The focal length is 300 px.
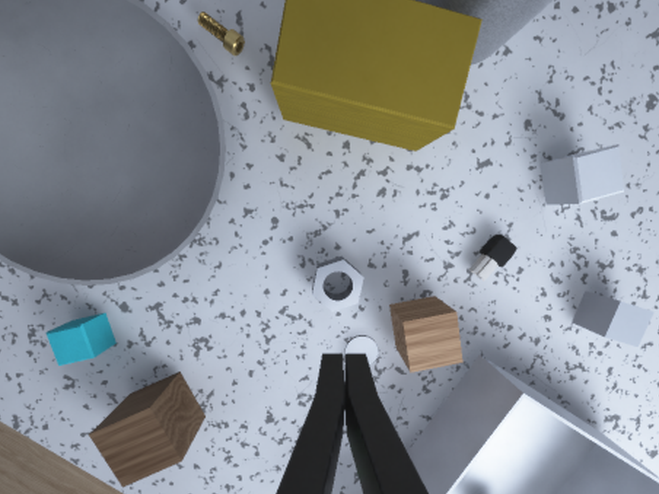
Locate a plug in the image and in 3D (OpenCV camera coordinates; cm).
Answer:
[493, 255], at (11.6, 0.7, 20.8)

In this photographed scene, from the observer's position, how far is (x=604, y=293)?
22.8cm

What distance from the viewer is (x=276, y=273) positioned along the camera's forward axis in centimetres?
21.4

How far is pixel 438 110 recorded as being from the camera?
0.484ft

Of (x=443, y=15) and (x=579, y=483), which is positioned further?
(x=579, y=483)

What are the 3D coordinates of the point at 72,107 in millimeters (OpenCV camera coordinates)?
(-163, -88, 191)

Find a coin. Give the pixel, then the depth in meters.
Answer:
(363, 346), 0.222 meters

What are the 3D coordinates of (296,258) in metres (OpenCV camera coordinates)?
(-0.024, 0.009, 0.214)

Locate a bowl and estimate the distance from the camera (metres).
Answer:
(82, 130), 0.193 metres

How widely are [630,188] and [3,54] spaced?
41.4cm

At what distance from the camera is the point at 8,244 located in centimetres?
17.2

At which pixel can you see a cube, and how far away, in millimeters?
(426,334), 188 millimeters

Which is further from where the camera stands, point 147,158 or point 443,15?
point 147,158

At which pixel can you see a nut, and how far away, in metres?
(343, 296), 0.208 metres

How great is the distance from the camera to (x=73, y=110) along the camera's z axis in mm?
191

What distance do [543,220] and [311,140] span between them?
0.179 meters

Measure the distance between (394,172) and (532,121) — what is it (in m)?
0.104

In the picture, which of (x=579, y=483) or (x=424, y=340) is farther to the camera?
(x=579, y=483)

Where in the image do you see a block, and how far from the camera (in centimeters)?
[371, 61], 14.3 centimeters

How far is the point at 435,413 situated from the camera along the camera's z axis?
0.234 metres

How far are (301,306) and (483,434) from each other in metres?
0.146

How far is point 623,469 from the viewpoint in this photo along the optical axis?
0.218 meters

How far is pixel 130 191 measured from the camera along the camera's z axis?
199 mm
